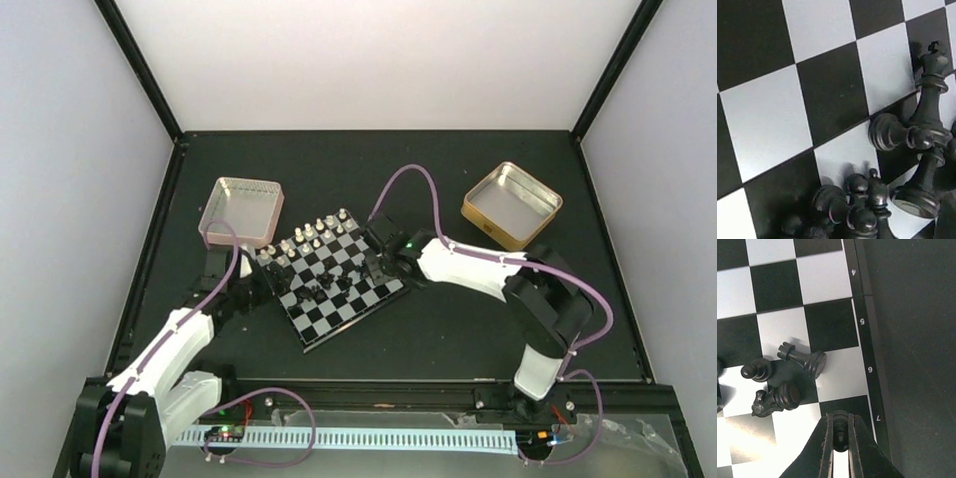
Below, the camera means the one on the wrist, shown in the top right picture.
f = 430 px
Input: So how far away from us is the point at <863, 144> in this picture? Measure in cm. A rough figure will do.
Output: Its depth is about 18cm.
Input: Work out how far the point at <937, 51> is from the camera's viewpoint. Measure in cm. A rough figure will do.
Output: Depth: 19cm.
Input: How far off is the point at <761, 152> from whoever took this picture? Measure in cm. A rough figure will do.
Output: Depth: 14cm.
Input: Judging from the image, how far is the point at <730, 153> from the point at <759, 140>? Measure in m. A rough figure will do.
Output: They're about 0.01m apart.
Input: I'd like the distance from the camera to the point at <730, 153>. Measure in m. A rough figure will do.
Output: It's about 0.14m away.
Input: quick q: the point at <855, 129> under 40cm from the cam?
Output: Yep.
